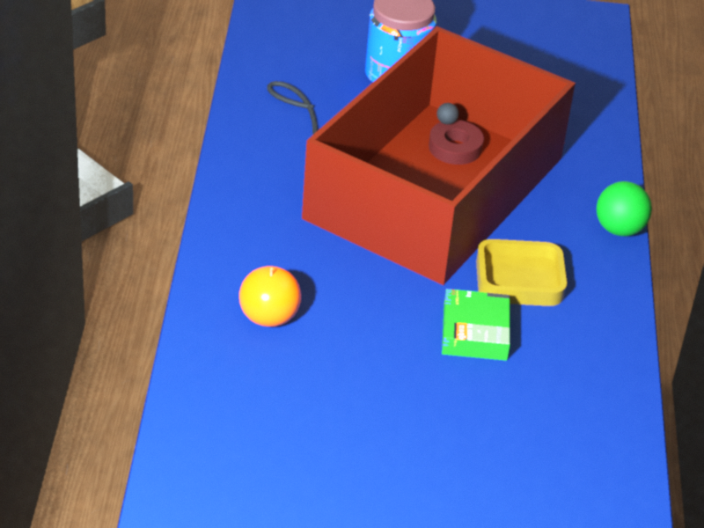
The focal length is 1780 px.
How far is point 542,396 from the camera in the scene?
6.410 ft

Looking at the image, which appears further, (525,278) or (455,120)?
(455,120)

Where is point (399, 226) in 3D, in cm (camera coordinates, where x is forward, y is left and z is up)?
(206.5, -5.6, 4.3)

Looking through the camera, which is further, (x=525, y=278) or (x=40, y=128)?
(x=40, y=128)

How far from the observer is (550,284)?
2.089 metres

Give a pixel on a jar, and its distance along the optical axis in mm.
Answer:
(396, 32), 2297 mm

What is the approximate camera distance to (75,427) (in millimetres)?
2897

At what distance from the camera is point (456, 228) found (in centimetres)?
203.5

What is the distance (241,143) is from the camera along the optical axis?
7.400ft

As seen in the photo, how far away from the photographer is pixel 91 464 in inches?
111.83

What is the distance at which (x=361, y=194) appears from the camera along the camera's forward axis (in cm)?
207.2

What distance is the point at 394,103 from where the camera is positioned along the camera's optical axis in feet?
7.334

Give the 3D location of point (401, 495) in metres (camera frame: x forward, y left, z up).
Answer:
(1.833, -0.051, -0.238)

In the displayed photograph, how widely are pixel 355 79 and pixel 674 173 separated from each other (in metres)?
1.302

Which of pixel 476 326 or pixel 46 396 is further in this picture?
pixel 46 396

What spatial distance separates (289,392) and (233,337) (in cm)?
10.4

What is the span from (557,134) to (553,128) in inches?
0.96

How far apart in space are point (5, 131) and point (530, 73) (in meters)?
0.670
